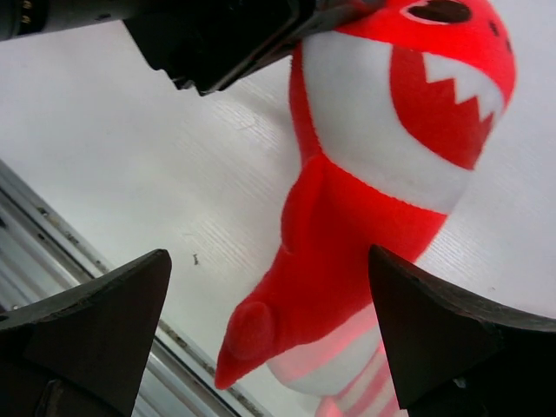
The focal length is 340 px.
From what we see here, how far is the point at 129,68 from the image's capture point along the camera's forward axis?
1.245 ft

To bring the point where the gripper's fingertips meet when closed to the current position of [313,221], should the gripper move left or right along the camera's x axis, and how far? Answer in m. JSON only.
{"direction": "right", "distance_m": 0.020}

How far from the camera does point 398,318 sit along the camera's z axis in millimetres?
111

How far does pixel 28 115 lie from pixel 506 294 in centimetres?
54.9

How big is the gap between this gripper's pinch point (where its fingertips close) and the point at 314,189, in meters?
0.04

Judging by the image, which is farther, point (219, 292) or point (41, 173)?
point (41, 173)

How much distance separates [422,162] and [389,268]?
0.160 ft

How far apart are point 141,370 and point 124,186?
301 millimetres

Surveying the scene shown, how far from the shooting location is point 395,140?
0.14 metres

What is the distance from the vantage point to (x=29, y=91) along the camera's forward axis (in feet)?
1.31

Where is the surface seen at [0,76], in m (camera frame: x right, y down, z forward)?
(-0.335, -0.161, 0.407)

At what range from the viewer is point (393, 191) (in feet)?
0.48

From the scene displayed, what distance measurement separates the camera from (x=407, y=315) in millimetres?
103

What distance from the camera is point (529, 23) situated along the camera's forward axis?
31.3cm

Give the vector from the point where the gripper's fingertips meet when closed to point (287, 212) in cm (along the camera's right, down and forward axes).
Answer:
(0.9, -1.9, 0.9)

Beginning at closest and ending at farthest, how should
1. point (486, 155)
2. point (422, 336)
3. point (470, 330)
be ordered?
point (470, 330)
point (422, 336)
point (486, 155)

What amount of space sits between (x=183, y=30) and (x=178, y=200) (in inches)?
10.86

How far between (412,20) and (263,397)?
1.160 feet

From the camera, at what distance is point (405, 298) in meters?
0.10

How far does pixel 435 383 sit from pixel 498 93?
0.11 metres

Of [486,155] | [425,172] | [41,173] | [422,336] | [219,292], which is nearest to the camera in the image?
[422,336]

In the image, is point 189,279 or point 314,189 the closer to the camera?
point 314,189

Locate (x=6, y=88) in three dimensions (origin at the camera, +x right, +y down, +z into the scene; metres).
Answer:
(-0.327, -0.147, 0.406)

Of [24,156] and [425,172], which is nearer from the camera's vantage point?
[425,172]

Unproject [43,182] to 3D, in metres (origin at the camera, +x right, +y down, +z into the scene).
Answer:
(-0.277, -0.034, 0.397)

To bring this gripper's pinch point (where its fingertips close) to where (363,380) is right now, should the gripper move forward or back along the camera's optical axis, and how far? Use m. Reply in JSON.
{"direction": "forward", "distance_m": 0.124}

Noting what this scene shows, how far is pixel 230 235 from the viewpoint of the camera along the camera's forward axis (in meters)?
0.36
